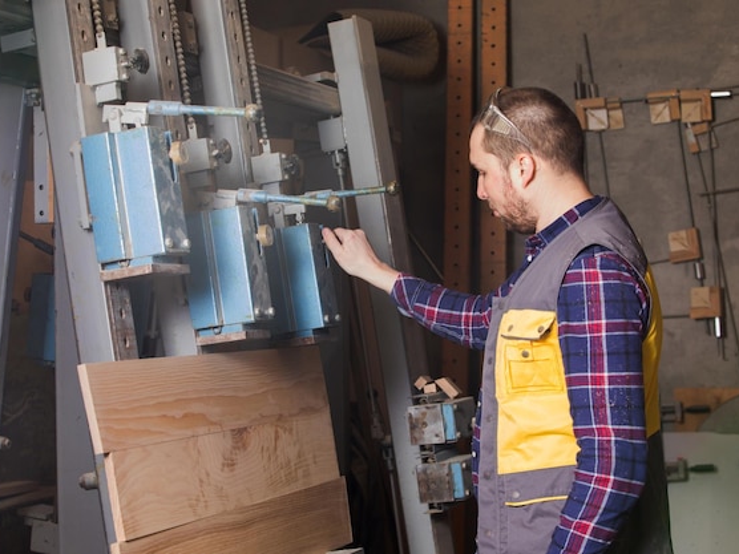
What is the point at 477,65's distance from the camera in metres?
5.09

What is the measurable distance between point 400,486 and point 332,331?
0.50m

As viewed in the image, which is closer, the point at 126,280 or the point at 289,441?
the point at 126,280

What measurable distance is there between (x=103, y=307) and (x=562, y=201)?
3.01 feet

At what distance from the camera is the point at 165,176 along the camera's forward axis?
1.99 metres

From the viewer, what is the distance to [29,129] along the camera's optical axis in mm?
3025

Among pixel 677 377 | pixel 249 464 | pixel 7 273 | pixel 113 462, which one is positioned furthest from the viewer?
pixel 677 377

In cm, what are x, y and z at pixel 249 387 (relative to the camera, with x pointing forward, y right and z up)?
(237, -27, -25)

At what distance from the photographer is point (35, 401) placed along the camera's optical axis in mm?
4660

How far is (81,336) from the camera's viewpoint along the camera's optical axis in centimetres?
208

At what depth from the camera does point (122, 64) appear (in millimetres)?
2057

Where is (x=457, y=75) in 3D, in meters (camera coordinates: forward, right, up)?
(4.97, 0.42, 0.96)

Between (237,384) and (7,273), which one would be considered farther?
(7,273)

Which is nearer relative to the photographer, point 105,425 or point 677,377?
point 105,425

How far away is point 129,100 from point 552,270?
3.15ft

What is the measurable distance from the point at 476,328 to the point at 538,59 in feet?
9.18

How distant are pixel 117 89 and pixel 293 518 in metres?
1.04

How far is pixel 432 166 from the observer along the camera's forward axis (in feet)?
16.9

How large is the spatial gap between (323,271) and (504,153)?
2.08 feet

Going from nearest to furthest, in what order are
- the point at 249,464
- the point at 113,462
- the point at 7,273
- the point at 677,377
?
1. the point at 113,462
2. the point at 249,464
3. the point at 7,273
4. the point at 677,377

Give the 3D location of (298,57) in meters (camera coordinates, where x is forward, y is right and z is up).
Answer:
(4.34, -0.29, 0.91)

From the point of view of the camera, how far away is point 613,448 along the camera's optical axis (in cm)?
180

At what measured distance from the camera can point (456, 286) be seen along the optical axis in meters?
4.86
